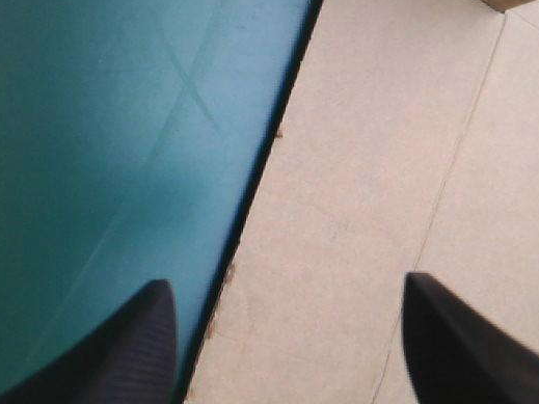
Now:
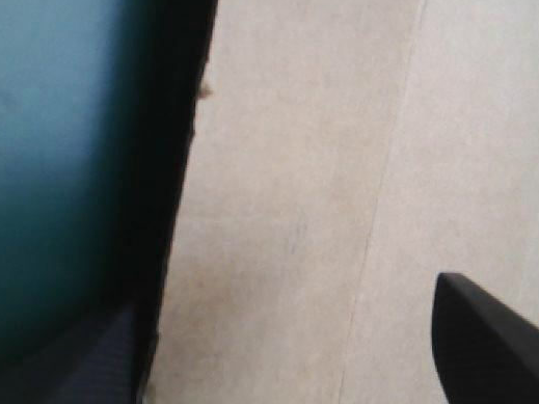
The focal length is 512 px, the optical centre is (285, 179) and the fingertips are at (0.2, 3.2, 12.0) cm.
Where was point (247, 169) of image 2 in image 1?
[303, 179]
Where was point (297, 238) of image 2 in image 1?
[338, 230]
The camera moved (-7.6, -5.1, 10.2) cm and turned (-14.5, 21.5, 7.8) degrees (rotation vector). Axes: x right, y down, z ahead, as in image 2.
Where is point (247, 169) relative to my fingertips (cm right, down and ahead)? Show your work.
In image 1: (303, 179)
Lens distortion: small
Corrected for the turn = (303, 179) rotated by (14.5, -21.5, -7.8) degrees = (91, 53)
Shift in x = 91 - 247 = -156 px
Pixels from centre = 91 - 285 = -194 px
Depth = (focal length * move right - pixels from centre * move ahead) / shift = (512 * (-7.6) - (-194) * 10.2) / (-156) = (-3891.2 - (-1978.8)) / (-156) = -1912.4 / (-156) = 12.3 cm
Right of the camera = (x - centre x) * depth / focal length = (247 - 285) * 12.3 / 512 = -0.9 cm
Down from the camera = (y - centre y) * depth / focal length = (169 - 179) * 12.3 / 512 = -0.2 cm
From the fingertips = (right, down, depth) - fingertips = (-0.9, -0.2, 12.3) - (0.2, 3.2, 12.0) = (-1.1, -3.4, 0.3) cm
Would closing now pinch that exact spot? no
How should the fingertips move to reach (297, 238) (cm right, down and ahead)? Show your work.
In image 1: (338, 230)
Lens distortion: small
Corrected for the turn = (338, 230) rotated by (14.5, -21.5, -7.8) degrees = (139, 104)
Shift in x = 139 - 297 = -158 px
Pixels from centre = 139 - 285 = -146 px
Depth = (focal length * move right - pixels from centre * move ahead) / shift = (512 * (-7.6) - (-146) * 10.2) / (-158) = (-3891.2 - (-1489.2)) / (-158) = -2402 / (-158) = 15.2 cm
Right of the camera = (x - centre x) * depth / focal length = (297 - 285) * 15.2 / 512 = 0.4 cm
Down from the camera = (y - centre y) * depth / focal length = (238 - 179) * 15.2 / 512 = 1.8 cm
From the fingertips = (right, down, depth) - fingertips = (0.4, 1.8, 15.2) - (0.2, 3.2, 12.0) = (0.2, -1.4, 3.2) cm
Would closing now pinch that exact spot? no
